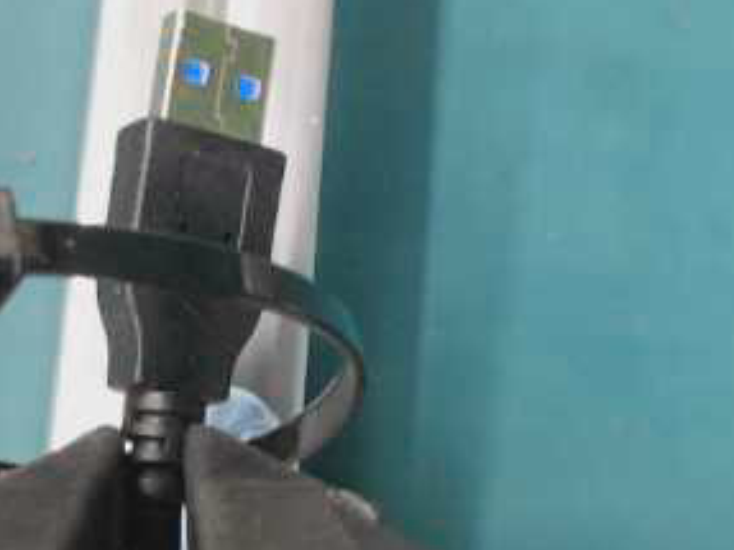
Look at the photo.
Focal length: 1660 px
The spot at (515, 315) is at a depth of 0.237m.
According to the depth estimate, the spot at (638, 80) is 0.257m from the camera.
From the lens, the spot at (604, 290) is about 0.242m away.
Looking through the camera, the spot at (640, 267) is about 0.244m away.
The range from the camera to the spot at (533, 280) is 0.240m.
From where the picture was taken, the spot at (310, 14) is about 0.219m away.
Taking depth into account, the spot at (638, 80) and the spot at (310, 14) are 0.061m apart.
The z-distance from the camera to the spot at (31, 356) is 0.219m.
